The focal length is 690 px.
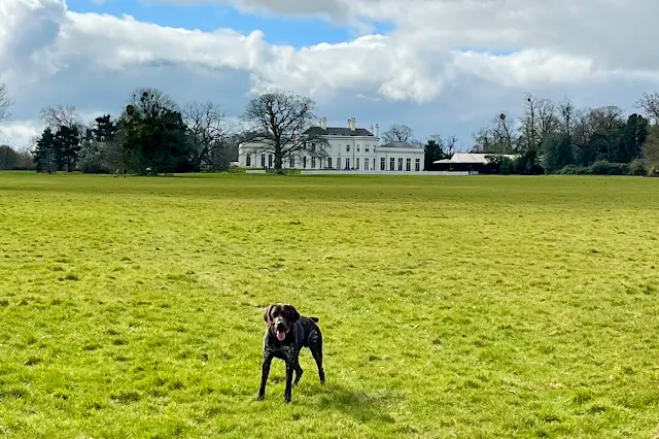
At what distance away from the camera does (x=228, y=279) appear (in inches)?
569

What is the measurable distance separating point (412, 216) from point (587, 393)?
895 inches

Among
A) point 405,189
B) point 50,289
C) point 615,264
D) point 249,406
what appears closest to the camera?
point 249,406

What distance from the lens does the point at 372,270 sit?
16188 mm

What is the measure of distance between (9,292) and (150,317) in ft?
10.2

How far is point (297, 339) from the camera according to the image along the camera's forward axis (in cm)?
676

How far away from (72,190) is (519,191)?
34.8 m

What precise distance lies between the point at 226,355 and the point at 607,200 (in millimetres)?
40178

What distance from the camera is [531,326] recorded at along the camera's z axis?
1080 centimetres

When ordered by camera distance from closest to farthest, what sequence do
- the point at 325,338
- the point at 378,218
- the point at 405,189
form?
the point at 325,338 < the point at 378,218 < the point at 405,189

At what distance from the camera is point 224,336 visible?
9.63 meters

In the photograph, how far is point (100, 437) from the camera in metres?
5.92

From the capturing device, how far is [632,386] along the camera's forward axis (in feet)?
24.9

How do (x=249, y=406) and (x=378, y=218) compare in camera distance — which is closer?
(x=249, y=406)

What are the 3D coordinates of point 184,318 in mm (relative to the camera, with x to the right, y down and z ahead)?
(-2227, 1530, 10688)

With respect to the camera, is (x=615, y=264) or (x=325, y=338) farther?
(x=615, y=264)

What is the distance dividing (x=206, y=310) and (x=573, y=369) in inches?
229

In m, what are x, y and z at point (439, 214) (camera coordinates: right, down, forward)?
(4.91, -0.21, 31.06)

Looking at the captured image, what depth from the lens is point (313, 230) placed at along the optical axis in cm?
2406

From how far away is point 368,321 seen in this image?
11.0 metres

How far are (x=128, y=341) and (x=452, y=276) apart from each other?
26.6ft

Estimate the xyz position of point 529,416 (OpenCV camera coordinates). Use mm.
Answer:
(1908, 1878, 6613)

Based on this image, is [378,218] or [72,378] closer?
[72,378]
